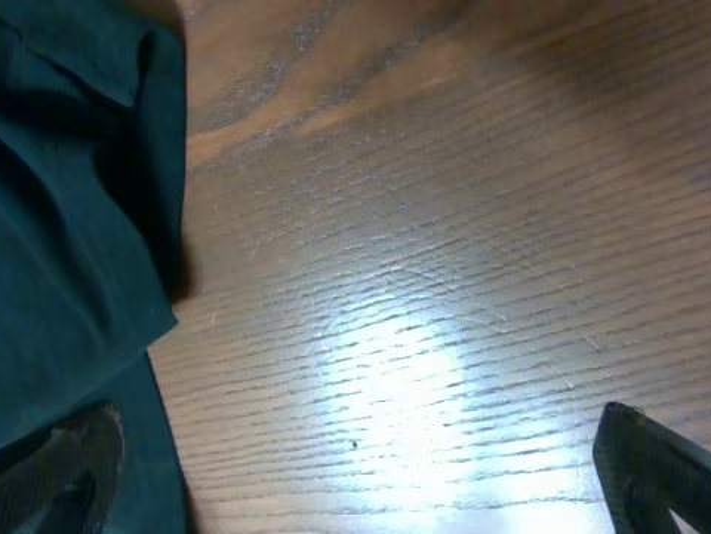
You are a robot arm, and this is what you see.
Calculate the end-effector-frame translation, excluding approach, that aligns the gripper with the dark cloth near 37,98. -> The offset is 13.1 cm left and 5.2 cm up.
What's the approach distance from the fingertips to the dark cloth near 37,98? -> 13.2 cm ahead.
